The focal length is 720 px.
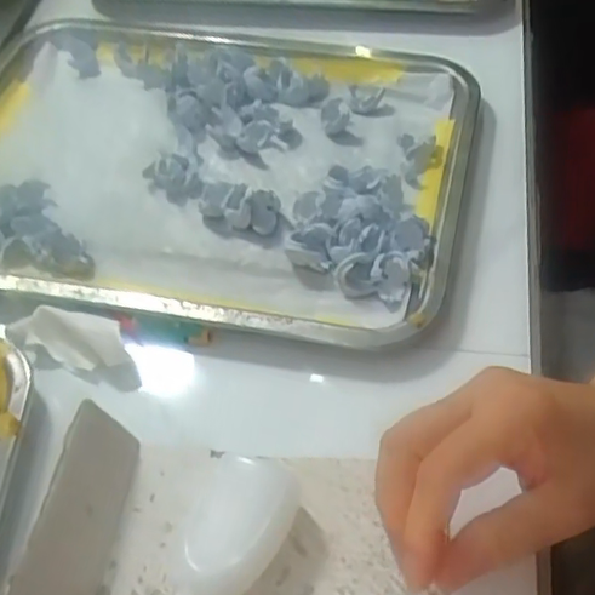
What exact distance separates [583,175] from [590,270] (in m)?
0.251

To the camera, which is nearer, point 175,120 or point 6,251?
point 6,251

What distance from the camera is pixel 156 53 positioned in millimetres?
570

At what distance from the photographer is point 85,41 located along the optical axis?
1.948ft

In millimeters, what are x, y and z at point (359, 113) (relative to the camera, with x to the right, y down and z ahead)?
(45, -128, 516)

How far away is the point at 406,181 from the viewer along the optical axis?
46.9 centimetres

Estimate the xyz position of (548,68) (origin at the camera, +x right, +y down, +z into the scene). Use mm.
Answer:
(386, -349, 1104)

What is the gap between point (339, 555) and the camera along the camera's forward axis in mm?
324

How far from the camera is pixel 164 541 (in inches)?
13.20

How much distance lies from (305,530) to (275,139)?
27.6cm

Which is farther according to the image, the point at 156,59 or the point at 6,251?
the point at 156,59

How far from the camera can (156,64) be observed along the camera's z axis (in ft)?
1.862

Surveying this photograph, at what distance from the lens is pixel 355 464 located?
35.2 centimetres

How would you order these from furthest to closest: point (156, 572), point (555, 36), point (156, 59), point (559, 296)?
1. point (555, 36)
2. point (559, 296)
3. point (156, 59)
4. point (156, 572)

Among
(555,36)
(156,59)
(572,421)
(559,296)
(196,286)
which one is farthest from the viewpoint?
(555,36)

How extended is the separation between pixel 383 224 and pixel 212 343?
123 mm

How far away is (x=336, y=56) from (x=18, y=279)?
10.59 inches

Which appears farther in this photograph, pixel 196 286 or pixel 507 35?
pixel 507 35

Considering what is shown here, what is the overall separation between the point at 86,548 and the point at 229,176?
261 mm

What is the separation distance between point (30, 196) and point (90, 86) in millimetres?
142

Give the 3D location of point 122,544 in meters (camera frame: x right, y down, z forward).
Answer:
(-0.080, 0.115, 0.335)

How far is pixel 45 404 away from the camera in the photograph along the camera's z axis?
1.279 feet

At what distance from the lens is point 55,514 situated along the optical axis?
30.7cm
